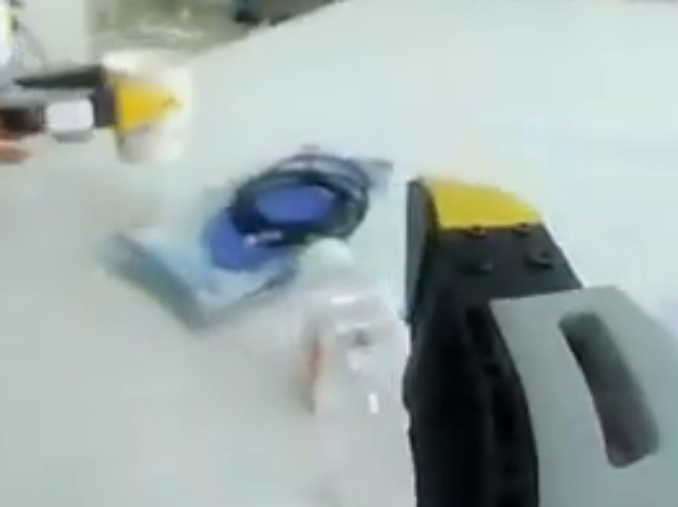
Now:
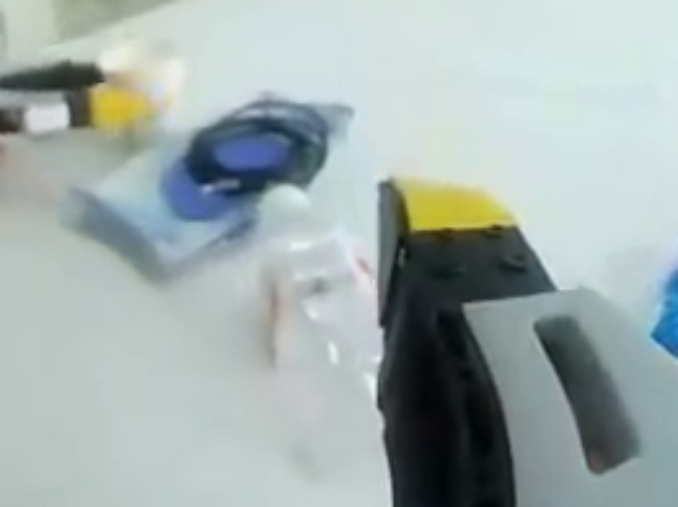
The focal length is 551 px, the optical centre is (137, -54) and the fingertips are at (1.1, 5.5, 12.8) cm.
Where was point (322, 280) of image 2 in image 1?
[364, 333]
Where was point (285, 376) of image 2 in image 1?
[323, 426]
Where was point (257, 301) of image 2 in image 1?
[298, 351]
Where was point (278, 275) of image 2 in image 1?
[320, 327]
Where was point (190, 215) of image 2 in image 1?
[231, 265]
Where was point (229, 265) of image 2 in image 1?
[269, 314]
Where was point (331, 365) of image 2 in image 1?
[371, 415]
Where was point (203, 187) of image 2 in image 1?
[246, 238]
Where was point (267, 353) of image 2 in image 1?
[306, 404]
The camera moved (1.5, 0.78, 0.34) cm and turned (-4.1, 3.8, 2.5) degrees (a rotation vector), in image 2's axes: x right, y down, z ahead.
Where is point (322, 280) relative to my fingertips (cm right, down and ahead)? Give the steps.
In image 1: (364, 333)
Lens distortion: too large to triangulate
Estimated depth ≈ 20.3 cm
Right of the camera ≈ 8.3 cm
Down from the camera ≈ 14.9 cm
Offset = (right, down, depth) - fingertips = (8.3, 14.9, 20.3) - (1.1, 5.5, 12.8) = (7.2, 9.4, 7.5) cm
If I closed now, would that point be between the fingertips? no
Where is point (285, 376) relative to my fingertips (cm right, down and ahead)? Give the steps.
In image 1: (323, 426)
Lens distortion: too large to triangulate
Estimated depth ≈ 18.0 cm
Right of the camera ≈ 6.5 cm
Down from the camera ≈ 18.9 cm
Offset = (right, down, depth) - fingertips = (6.5, 18.9, 18.0) - (1.1, 5.5, 12.8) = (5.4, 13.4, 5.2) cm
If I closed now, would that point be between the fingertips? no
